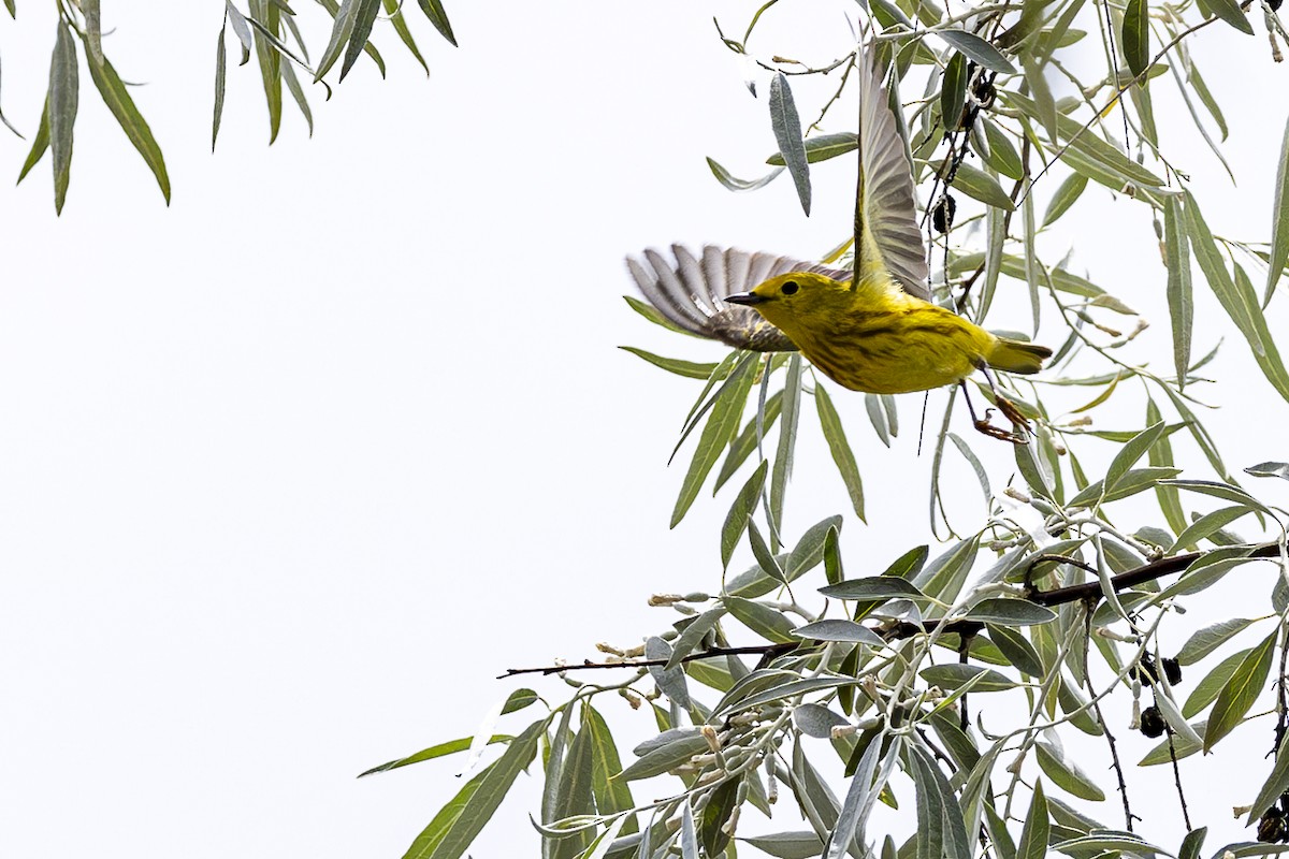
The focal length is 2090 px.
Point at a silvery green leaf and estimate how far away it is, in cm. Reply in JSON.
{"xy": [788, 136], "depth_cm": 63.6}
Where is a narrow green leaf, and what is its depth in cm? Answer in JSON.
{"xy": [62, 111], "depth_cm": 80.5}
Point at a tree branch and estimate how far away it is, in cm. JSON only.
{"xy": [929, 626], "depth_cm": 67.2}
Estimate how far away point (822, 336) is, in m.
0.742
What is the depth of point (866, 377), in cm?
74.1
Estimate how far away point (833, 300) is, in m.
0.741
